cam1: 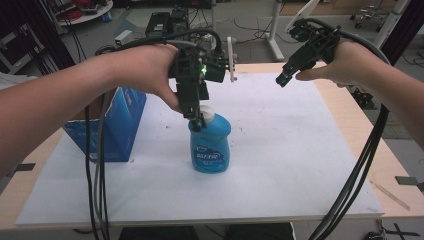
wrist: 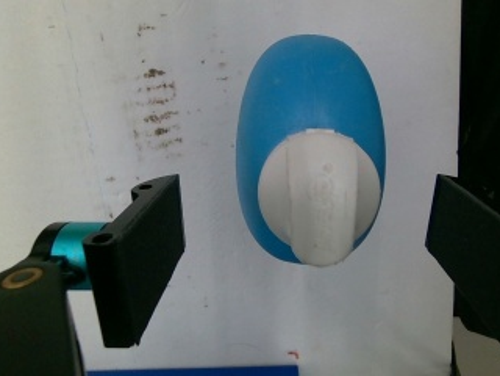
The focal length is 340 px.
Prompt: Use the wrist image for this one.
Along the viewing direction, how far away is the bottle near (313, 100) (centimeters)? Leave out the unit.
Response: 10.2

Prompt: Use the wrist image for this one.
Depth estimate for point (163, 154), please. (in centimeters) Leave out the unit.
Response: 28.7

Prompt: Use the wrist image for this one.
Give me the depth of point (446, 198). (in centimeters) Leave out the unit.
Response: 9.6

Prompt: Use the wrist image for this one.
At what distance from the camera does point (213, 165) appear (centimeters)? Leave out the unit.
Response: 28.4

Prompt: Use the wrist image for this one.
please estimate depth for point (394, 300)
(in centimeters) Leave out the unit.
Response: 29.3

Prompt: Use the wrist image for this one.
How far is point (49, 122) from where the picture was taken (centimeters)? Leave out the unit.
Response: 29.1

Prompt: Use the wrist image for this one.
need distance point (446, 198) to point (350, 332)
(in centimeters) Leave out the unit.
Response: 24.7

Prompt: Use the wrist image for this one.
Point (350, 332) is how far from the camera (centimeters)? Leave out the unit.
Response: 30.3

